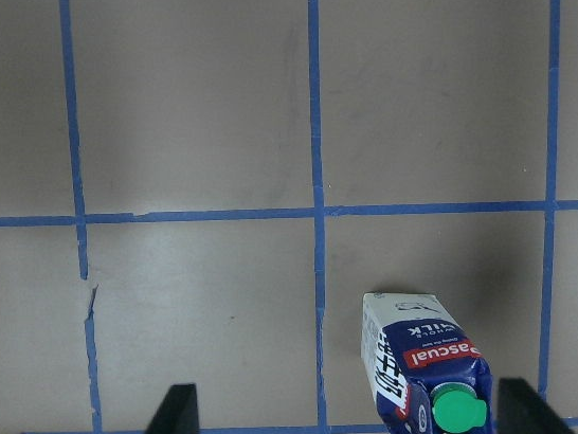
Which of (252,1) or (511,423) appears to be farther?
(252,1)

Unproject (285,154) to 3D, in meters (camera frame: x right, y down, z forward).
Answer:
(-0.004, -0.064, 0.497)

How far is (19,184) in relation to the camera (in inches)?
20.11

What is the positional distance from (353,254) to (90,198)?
0.275m

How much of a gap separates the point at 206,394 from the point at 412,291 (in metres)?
0.246

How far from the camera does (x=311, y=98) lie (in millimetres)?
489

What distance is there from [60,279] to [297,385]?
27.3 centimetres

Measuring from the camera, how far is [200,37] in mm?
485

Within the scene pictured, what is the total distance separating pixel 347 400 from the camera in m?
0.530

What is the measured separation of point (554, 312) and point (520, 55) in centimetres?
26.8

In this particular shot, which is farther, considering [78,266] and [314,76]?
[78,266]

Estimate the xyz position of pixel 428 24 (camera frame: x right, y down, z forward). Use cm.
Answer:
(13.6, -18.8, 47.5)

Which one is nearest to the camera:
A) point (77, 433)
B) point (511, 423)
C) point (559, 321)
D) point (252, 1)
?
point (511, 423)

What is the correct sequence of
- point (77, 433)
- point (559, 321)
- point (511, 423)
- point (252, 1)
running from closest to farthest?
point (511, 423) → point (252, 1) → point (559, 321) → point (77, 433)

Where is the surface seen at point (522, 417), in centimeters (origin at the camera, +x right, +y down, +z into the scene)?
(6.1, 5.2, 12.6)

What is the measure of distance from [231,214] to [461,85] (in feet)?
0.867

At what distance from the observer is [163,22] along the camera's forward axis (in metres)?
0.484

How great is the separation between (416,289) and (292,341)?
0.142m

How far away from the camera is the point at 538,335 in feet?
1.685

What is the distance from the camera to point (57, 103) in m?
0.498

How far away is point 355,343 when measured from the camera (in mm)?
522

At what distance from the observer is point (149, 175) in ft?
1.657

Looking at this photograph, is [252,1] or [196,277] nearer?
[252,1]
